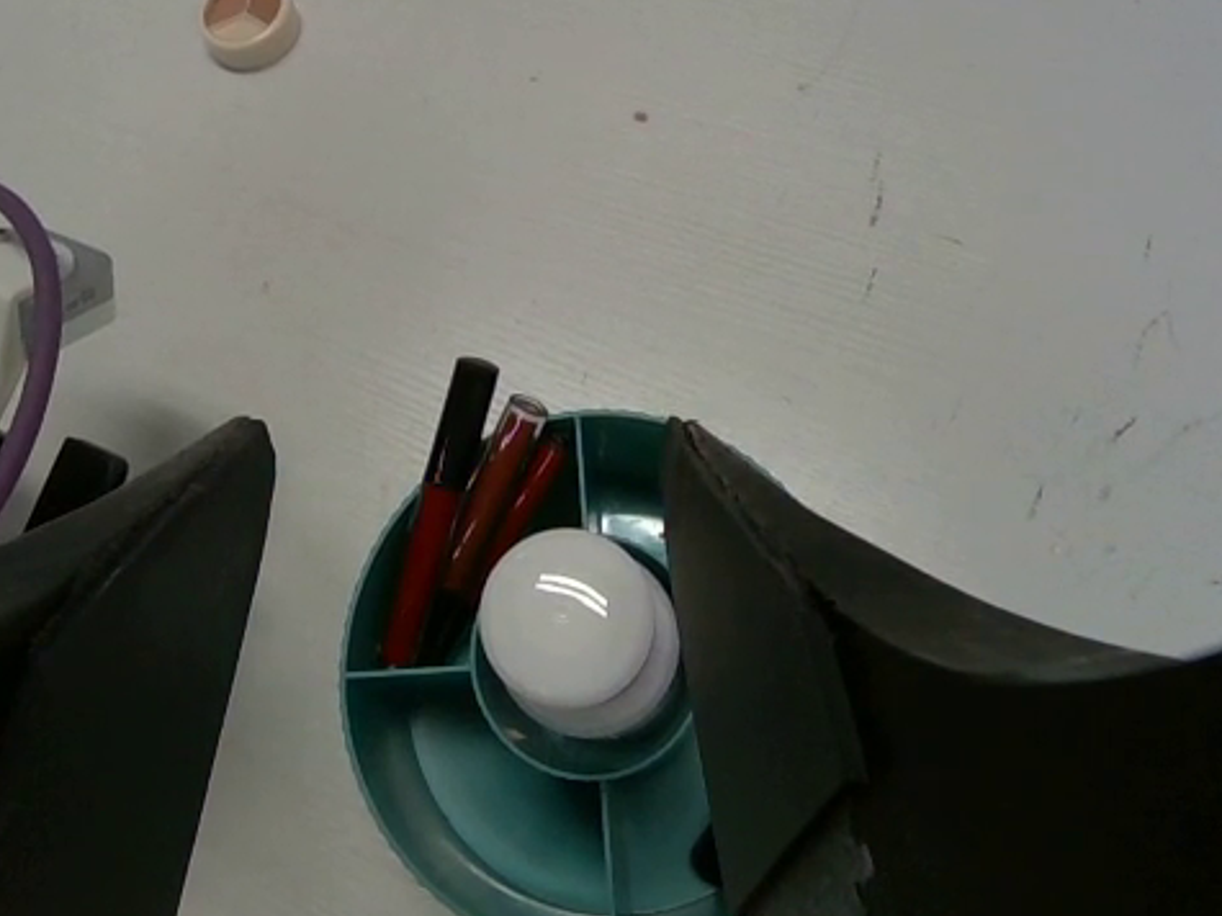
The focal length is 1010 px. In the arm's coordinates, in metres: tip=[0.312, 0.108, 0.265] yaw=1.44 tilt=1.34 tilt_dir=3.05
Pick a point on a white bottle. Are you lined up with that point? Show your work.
White bottle: pixel (574, 629)
Where the gripper would land if lowered straight down: (525, 545)
Gap right in the image ~ 0.010 m
Gap up in the image ~ -0.017 m
Image right, in the arm's axes = (cos(yaw), sin(yaw)) = (cos(1.44), sin(1.44)) = (0.130, 0.991)
Image up, in the arm's axes = (-sin(yaw), cos(yaw)) = (-0.991, 0.130)
Move = gap right * image right + gap up * image up = 0.010 * (0.130, 0.991) + (-0.017) * (-0.991, 0.130) = (0.018, 0.008) m
Target = tip + move = (0.312, 0.108) + (0.018, 0.008) = (0.330, 0.116) m
Distance to move = sqrt(0.018**2 + 0.008**2) = 0.01970 m
Lined up (within 0.02 m)? 0.01970 < 0.02, so yes
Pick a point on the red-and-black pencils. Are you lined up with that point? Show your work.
Red-and-black pencils: pixel (477, 503)
Where the gripper would land if lowered straight down: (525, 545)
Gap right in the image ~ -0.028 m
Gap up in the image ~ 0.037 m
Image right, in the arm's axes = (cos(yaw), sin(yaw)) = (cos(1.44), sin(1.44)) = (0.130, 0.991)
Image up, in the arm's axes = (-sin(yaw), cos(yaw)) = (-0.991, 0.130)
Move = gap right * image right + gap up * image up = -0.028 * (0.130, 0.991) + 0.037 * (-0.991, 0.130) = (-0.040, -0.023) m
Target = tip + move = (0.312, 0.108) + (-0.040, -0.023) = (0.272, 0.085) m
Distance to move = sqrt((-0.040)**2 + (-0.023)**2) = 0.046 m
Lined up (within 0.02 m)? 0.046 >= 0.02, so no
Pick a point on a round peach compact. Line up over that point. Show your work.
Round peach compact: pixel (248, 16)
Where the gripper would land if lowered straight down: (525, 545)
Gap right in the image ~ -0.165 m
Gap up in the image ~ 0.312 m
Image right, in the arm's axes = (cos(yaw), sin(yaw)) = (cos(1.44), sin(1.44)) = (0.130, 0.991)
Image up, in the arm's axes = (-sin(yaw), cos(yaw)) = (-0.991, 0.130)
Move = gap right * image right + gap up * image up = -0.165 * (0.130, 0.991) + 0.312 * (-0.991, 0.130) = (-0.331, -0.123) m
Target = tip + move = (0.312, 0.108) + (-0.331, -0.123) = (-0.019, -0.015) m
Distance to move = sqrt((-0.331)**2 + (-0.123)**2) = 0.353 m
Lined up before moving (within 0.02 m)? 0.353 >= 0.02, so no
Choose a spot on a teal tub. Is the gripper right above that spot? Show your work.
Teal tub: pixel (428, 832)
Where the gripper would land if lowered straight down: (525, 545)
Gap right in the image ~ -0.048 m
Gap up in the image ~ -0.055 m
Image right, in the arm's axes = (cos(yaw), sin(yaw)) = (cos(1.44), sin(1.44)) = (0.130, 0.991)
Image up, in the arm's axes = (-sin(yaw), cos(yaw)) = (-0.991, 0.130)
Move = gap right * image right + gap up * image up = -0.048 * (0.130, 0.991) + (-0.055) * (-0.991, 0.130) = (0.048, -0.055) m
Target = tip + move = (0.312, 0.108) + (0.048, -0.055) = (0.360, 0.053) m
Distance to move = sqrt(0.048**2 + (-0.055)**2) = 0.073 m
Lined up (within 0.02 m)? 0.073 >= 0.02, so no
